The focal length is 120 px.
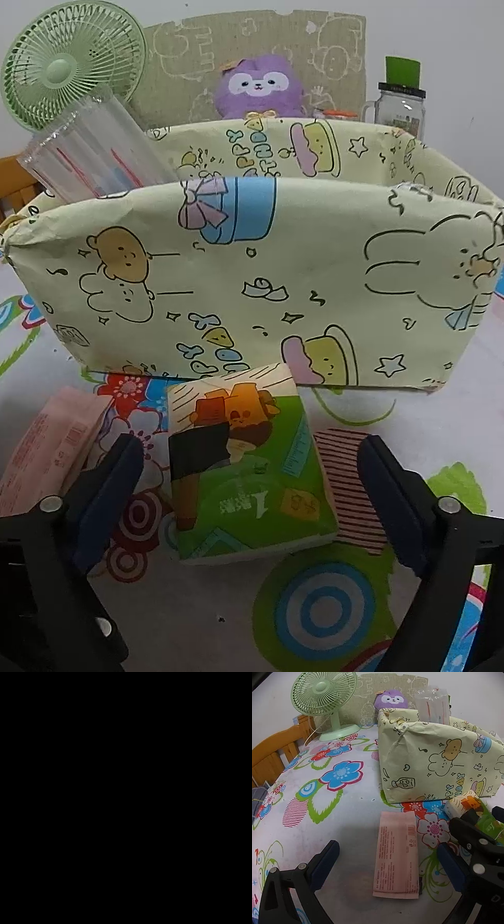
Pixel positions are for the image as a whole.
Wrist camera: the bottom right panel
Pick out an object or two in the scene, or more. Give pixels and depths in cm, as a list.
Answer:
- paper-wrapped box [435, 763]: 9.9 cm
- pink packet [397, 858]: 9.5 cm

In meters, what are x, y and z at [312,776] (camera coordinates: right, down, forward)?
(-0.133, -0.046, 0.215)

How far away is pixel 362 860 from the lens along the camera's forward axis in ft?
0.339

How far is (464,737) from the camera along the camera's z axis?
7.5cm

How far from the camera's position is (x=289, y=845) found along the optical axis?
11.6 centimetres

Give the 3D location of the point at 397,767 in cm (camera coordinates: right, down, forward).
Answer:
(1.7, -2.7, 10.1)

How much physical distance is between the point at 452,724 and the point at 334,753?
0.289 m

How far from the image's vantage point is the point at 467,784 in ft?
0.395

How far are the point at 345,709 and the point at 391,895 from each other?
0.648 m

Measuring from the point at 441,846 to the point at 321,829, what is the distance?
133 millimetres

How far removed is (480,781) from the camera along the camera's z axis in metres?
0.115

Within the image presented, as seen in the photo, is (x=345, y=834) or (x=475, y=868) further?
(x=345, y=834)

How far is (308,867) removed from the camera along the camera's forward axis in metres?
0.063

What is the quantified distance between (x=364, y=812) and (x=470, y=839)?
11.6cm

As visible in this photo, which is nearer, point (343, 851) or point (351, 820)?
point (343, 851)

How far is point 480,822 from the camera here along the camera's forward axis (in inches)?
3.49

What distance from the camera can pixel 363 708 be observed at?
449mm

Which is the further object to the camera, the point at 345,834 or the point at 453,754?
the point at 345,834
